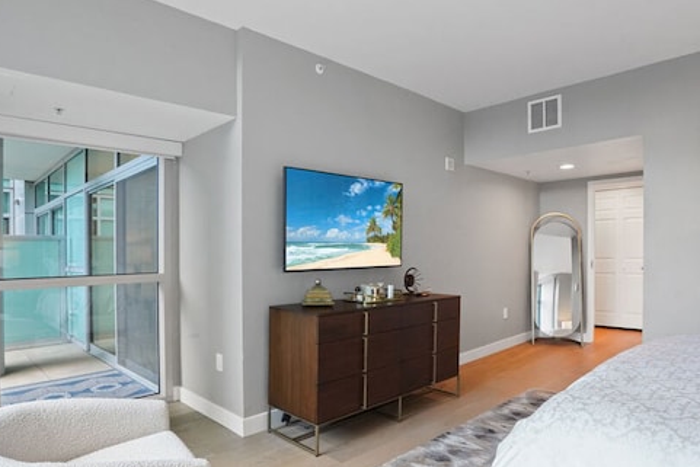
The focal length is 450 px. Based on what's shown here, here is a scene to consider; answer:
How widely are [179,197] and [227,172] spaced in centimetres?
77

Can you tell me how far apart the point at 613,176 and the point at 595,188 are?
9.2 inches

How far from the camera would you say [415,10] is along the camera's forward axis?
2862mm

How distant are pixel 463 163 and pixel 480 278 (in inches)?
51.2

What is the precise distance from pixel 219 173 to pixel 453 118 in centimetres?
273

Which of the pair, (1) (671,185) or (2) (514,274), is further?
(2) (514,274)

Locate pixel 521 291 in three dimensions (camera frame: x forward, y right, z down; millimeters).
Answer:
(5851, 2179, 744)

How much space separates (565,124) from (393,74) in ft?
5.56

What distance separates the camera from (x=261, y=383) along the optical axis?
121 inches

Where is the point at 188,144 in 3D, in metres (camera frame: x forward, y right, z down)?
(3.55, -1.30, -0.71)

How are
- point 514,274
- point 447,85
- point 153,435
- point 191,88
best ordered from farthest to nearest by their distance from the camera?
point 514,274
point 447,85
point 191,88
point 153,435

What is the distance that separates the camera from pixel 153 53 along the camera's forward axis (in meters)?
2.66

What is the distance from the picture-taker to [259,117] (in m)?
3.08

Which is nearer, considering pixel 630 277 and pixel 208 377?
pixel 208 377

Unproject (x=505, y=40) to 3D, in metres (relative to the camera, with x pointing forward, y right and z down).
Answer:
(3.30, 1.11, -1.39)

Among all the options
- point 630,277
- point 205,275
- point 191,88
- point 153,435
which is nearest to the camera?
point 153,435

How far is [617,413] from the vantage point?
142 centimetres

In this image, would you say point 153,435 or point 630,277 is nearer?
point 153,435

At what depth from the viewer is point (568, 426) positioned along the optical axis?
1423mm

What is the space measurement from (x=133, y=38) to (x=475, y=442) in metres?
3.24

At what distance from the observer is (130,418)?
1.99m

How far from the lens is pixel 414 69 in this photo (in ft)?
12.4

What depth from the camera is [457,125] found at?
4.90 m
